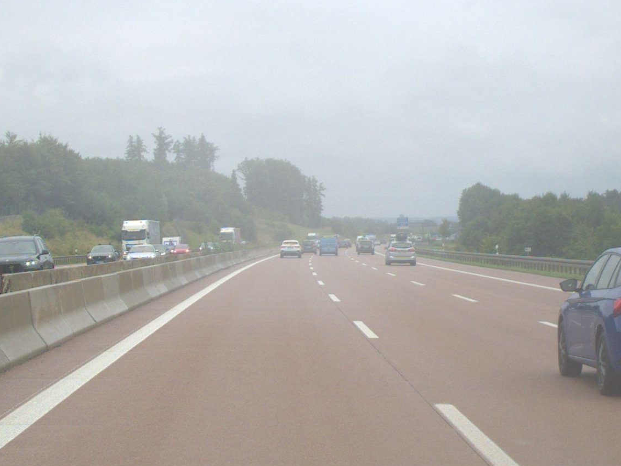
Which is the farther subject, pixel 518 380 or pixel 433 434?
pixel 518 380

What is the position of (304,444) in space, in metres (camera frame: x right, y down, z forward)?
(-0.04, 1.54, 13.77)

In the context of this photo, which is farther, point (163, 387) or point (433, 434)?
point (163, 387)

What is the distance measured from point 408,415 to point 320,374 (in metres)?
4.79

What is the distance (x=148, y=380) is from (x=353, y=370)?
112 inches

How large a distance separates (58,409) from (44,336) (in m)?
7.54

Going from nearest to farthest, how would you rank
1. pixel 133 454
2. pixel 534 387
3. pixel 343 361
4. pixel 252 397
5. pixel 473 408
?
pixel 133 454 < pixel 473 408 < pixel 252 397 < pixel 534 387 < pixel 343 361

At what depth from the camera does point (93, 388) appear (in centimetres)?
1853

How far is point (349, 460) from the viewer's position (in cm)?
1287

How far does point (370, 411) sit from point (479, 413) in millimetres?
942

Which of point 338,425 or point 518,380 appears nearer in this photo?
point 338,425

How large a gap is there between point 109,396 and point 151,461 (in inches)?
206

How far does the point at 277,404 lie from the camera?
17124 mm

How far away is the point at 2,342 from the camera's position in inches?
823

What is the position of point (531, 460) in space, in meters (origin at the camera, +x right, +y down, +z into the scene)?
(1.53, 1.57, 13.05)

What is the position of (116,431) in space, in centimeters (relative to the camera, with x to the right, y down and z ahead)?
(-150, 153, 1452)

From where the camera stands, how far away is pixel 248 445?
540 inches

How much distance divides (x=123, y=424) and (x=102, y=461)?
2.47 meters

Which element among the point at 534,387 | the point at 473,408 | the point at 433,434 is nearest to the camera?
the point at 433,434

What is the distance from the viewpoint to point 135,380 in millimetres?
19537

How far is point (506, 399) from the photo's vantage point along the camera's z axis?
17.9 m

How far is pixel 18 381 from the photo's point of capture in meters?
19.3

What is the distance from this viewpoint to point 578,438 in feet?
47.4
